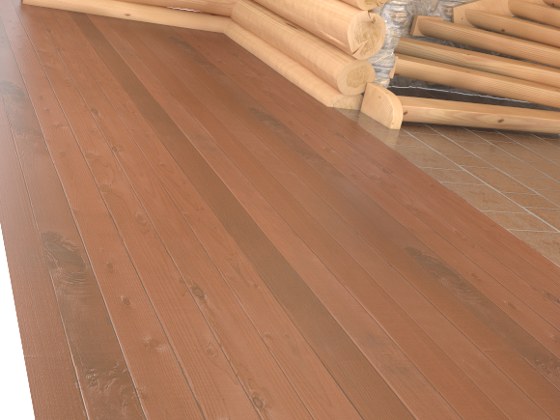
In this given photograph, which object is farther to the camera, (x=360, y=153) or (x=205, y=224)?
(x=360, y=153)

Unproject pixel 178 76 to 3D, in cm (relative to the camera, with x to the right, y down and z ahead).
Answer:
(-89, -117, 747)

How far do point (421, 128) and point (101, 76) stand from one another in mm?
2783

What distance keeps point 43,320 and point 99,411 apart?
1.94ft

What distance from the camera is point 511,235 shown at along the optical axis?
528 centimetres

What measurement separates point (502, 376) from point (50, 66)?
15.5 feet

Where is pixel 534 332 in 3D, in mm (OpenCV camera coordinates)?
(1183, 569, 4018)

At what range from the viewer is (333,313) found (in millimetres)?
3769

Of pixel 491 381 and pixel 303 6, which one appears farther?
pixel 303 6

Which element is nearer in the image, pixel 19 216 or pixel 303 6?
pixel 19 216

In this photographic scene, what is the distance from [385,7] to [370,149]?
1641mm

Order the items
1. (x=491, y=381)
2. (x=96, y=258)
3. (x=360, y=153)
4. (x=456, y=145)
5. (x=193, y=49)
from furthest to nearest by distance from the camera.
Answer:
(x=193, y=49)
(x=456, y=145)
(x=360, y=153)
(x=96, y=258)
(x=491, y=381)

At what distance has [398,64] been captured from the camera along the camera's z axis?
7.85m

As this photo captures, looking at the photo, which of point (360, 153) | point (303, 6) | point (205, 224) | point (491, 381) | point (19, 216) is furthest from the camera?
point (303, 6)

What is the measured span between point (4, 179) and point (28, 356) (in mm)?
1703

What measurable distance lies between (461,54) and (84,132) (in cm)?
441

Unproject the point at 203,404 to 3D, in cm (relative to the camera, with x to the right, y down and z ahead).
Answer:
(-26, 66, 292)

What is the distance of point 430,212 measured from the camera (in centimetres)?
536

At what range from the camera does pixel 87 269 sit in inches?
144

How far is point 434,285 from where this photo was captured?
14.1ft

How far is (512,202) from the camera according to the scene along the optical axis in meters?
5.96

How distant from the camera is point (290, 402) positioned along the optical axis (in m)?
3.04

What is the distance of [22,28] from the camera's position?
8041mm
